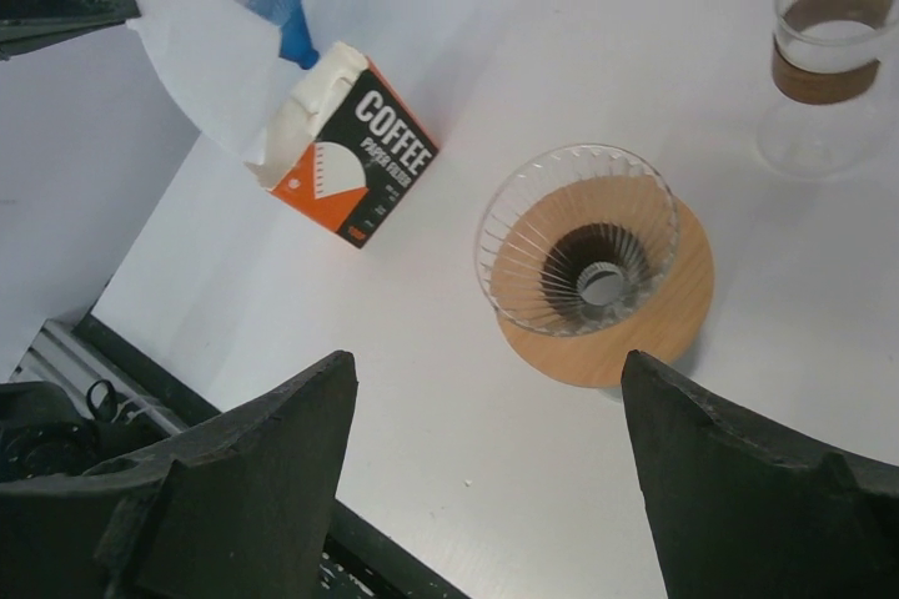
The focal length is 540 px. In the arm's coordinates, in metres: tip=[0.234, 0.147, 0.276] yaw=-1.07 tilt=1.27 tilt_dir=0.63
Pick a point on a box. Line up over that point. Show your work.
Box: at (362, 164)
Going straight down, the gripper lands at: (641, 442)
Gap right in the image ≈ -0.215 m
Gap up in the image ≈ 0.250 m
Image right, in the arm's axes = (cos(yaw), sin(yaw)) = (cos(-1.07), sin(-1.07)) = (0.480, -0.877)
Image up, in the arm's axes = (-sin(yaw), cos(yaw)) = (0.877, 0.480)
Move = gap right × image right + gap up × image up = -0.215 × (0.480, -0.877) + 0.250 × (0.877, 0.480) = (0.116, 0.309) m
New position = tip + move = (0.234, 0.147) + (0.116, 0.309) = (0.350, 0.456) m
Distance to move = √(0.116² + 0.309²) = 0.330 m
Lined up before moving (within 0.02 m)? 0.330 ≥ 0.02, so no
